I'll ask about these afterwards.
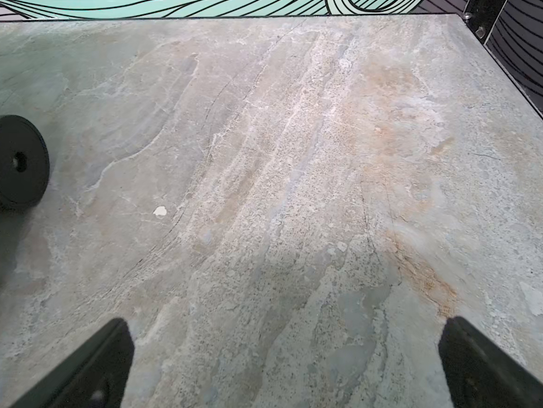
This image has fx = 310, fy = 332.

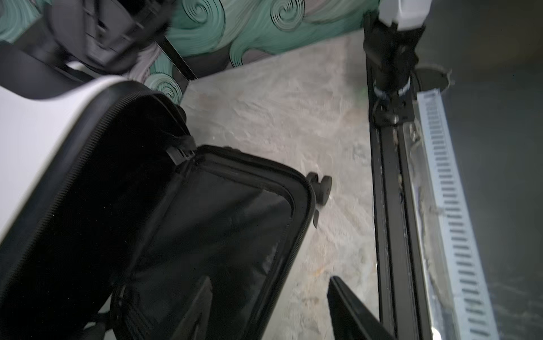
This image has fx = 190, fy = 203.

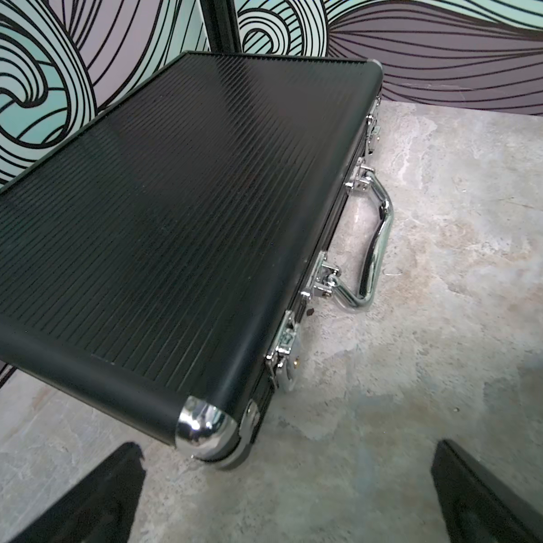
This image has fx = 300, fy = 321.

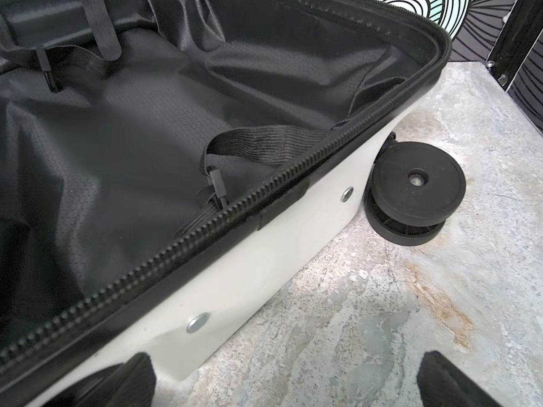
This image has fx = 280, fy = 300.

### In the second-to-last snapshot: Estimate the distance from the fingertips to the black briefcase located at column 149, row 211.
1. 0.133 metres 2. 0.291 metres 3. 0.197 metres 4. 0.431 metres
1

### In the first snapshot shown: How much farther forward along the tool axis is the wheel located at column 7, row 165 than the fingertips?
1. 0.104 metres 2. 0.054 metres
1

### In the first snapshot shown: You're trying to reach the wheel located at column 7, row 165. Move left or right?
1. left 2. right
1

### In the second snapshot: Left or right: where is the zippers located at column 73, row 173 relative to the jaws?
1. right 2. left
2

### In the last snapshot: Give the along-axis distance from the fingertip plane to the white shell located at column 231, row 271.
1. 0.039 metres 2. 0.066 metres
1

